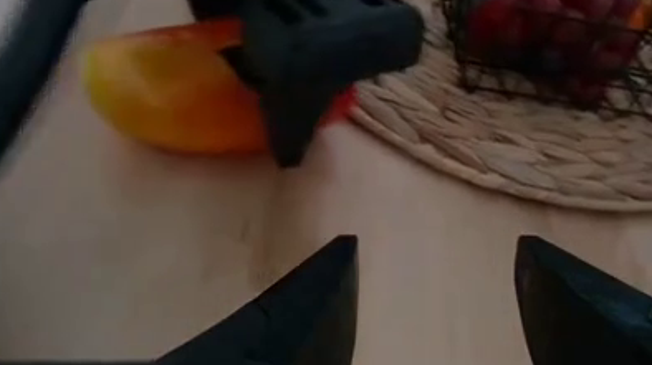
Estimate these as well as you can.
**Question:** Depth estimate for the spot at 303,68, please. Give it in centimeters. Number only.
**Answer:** 16.2

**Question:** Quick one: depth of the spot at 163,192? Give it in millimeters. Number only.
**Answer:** 248

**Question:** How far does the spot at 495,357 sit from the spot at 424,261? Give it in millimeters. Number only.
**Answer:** 51

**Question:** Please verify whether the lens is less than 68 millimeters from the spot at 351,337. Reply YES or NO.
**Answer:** NO

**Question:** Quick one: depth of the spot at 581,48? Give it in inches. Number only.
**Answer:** 11.4

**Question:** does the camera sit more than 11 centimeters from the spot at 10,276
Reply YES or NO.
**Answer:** YES

